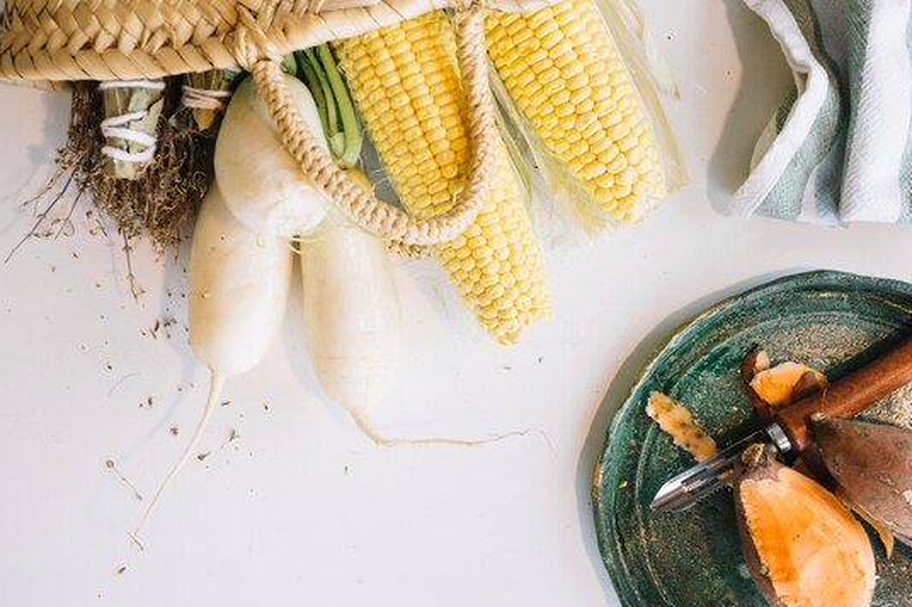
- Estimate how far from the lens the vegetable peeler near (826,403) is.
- 0.73 metres.
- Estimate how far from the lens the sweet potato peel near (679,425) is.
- 0.76 metres.
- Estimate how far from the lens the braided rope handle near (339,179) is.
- 0.64 metres.
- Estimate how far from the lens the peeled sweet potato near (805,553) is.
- 0.71 metres.
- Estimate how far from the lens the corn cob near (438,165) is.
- 0.67 metres.
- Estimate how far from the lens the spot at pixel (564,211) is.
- 0.73 metres.
